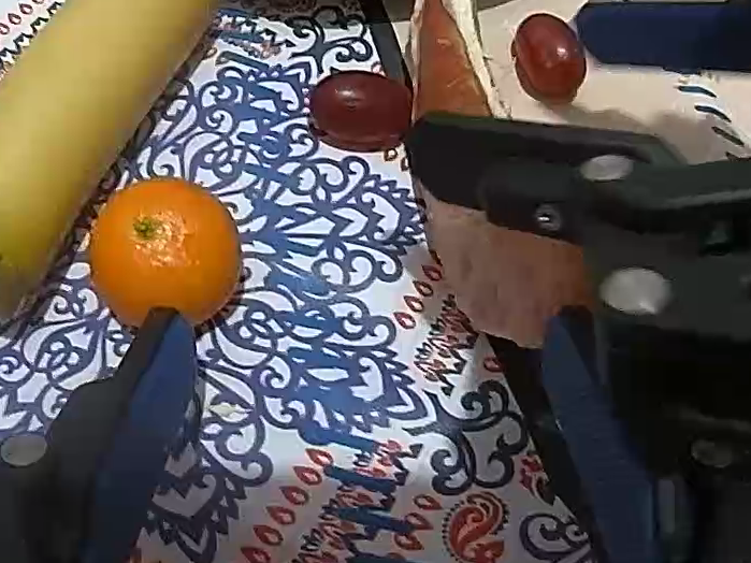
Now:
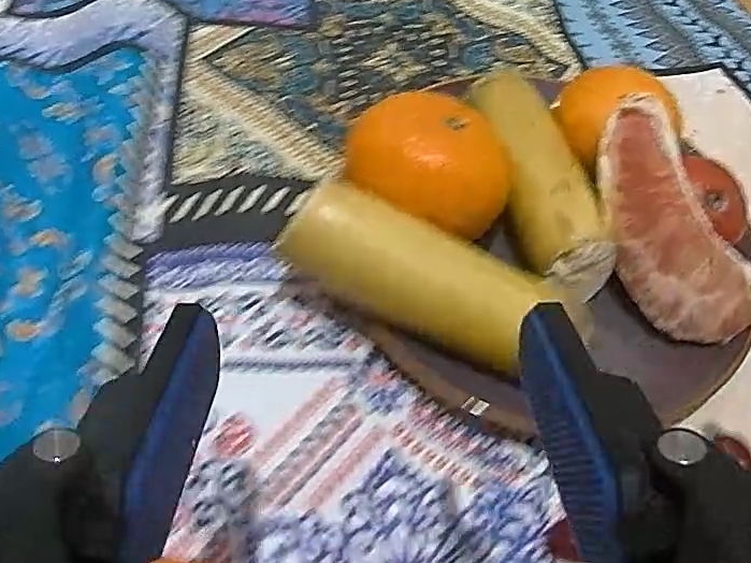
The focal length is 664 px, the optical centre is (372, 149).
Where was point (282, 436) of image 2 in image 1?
[12, 21]
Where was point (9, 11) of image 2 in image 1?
out of view
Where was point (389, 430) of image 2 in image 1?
hidden
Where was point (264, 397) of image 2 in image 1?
out of view
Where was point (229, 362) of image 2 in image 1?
out of view
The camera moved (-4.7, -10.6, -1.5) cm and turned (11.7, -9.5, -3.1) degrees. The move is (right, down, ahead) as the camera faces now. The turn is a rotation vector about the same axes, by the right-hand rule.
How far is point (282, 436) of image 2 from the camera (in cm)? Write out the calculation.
In image 1: (12, 21)
Lens distortion: too large to triangulate
Estimated depth ≈ 21.2 cm
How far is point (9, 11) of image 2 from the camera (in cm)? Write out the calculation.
In image 1: out of view, so can't triangulate
Estimated depth ≈ 34.8 cm
